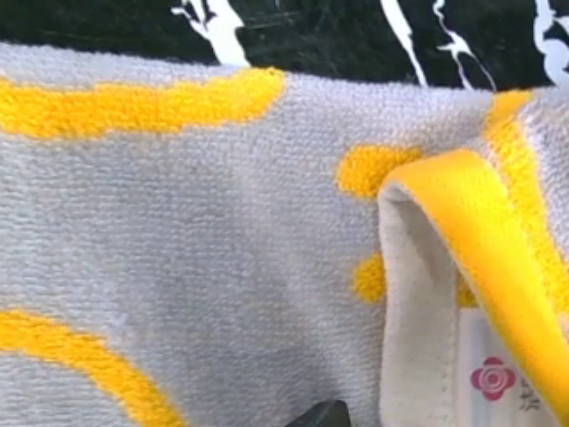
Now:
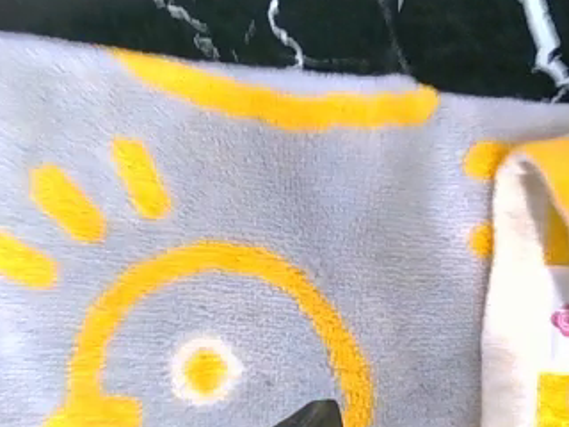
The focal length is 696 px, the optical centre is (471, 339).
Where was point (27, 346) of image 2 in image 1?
out of view
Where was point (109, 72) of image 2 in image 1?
out of view
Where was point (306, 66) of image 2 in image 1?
out of view
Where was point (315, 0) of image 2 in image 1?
out of view
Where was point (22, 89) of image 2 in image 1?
out of view
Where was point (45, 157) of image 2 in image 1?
out of view
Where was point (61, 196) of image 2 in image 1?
out of view
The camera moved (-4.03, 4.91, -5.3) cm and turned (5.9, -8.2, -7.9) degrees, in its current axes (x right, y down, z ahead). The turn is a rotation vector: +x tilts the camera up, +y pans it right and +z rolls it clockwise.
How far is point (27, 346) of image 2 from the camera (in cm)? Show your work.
Match in image 1: out of view, so can't triangulate
Depth by eye ≈ 18.0 cm
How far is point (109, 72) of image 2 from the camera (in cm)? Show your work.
Match in image 1: out of view, so can't triangulate
Depth by eye ≈ 18.2 cm
